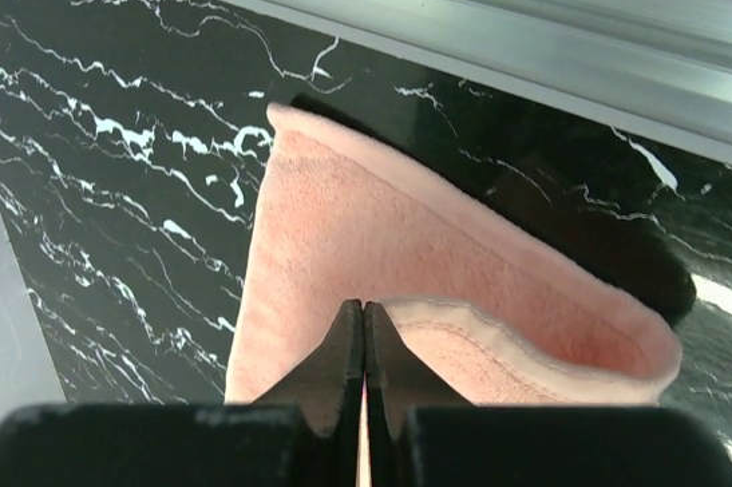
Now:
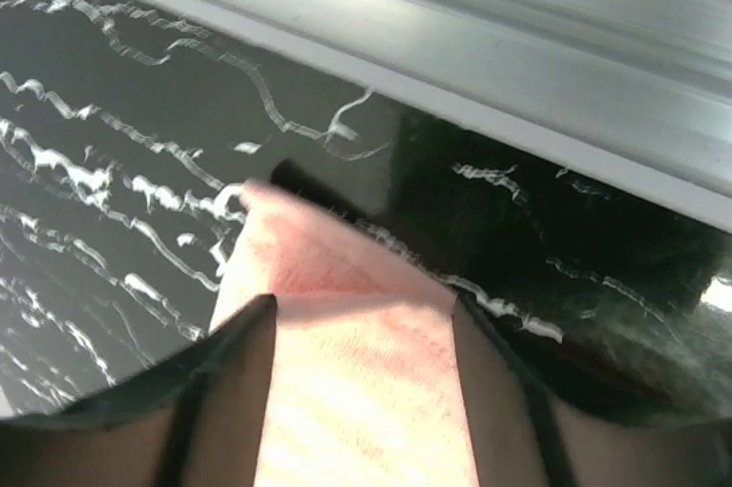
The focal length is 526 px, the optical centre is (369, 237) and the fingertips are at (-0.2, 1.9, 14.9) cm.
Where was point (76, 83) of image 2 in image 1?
[132, 59]
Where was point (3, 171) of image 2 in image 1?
[69, 143]
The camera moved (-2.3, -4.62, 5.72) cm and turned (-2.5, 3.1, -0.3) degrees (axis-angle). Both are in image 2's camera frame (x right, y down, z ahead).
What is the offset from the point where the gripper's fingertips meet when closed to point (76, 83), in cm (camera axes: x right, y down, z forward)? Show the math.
Same point in image 1: (132, 59)
Lens distortion: small
Without the rotation = (132, 59) rotated by (2.5, -3.1, 0.3) degrees = (94, 26)
Disparity in y = 26 - 83 = -57 px
Pixels from centre = 26 - 237 = -211 px
Depth = (focal length * move down - pixels from centre * move ahead) / disparity = (526 * (-4.62) - (-211) * 5.72) / (-57) = (-2430.12 - (-1206.92)) / (-57) = -1223.2 / (-57) = 21.5 cm
Right of the camera ~ -12.2 cm
Down from the camera ~ -6.3 cm
Offset = (right, down, depth) - fingertips = (-12.2, -6.3, 21.5) - (-0.2, 1.9, 14.9) = (-12.0, -8.2, 6.6) cm
Would the fingertips close on that exact spot? no
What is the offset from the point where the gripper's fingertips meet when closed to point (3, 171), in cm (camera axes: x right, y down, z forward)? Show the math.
Same point in image 1: (69, 143)
Lens distortion: small
Without the rotation = (69, 143) rotated by (2.5, -3.1, 0.3) degrees = (28, 114)
Disparity in y = 114 - 171 = -57 px
Pixels from centre = 114 - 237 = -123 px
Depth = (focal length * move down - pixels from centre * move ahead) / disparity = (526 * (-4.62) - (-123) * 5.72) / (-57) = (-2430.12 - (-703.56)) / (-57) = -1726.56 / (-57) = 30.3 cm
Right of the camera ~ -21.4 cm
Down from the camera ~ -3.8 cm
Offset = (right, down, depth) - fingertips = (-21.4, -3.8, 30.3) - (-0.2, 1.9, 14.9) = (-21.2, -5.7, 15.4) cm
Would the fingertips close on that exact spot? no
